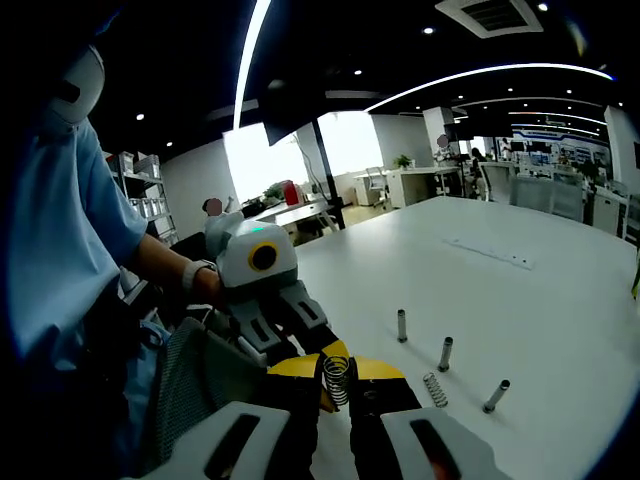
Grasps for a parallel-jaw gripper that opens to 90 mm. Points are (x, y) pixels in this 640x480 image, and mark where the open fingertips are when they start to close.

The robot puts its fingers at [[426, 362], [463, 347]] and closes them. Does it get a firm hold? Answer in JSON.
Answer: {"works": true}

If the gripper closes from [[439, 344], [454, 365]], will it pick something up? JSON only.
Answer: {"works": true}

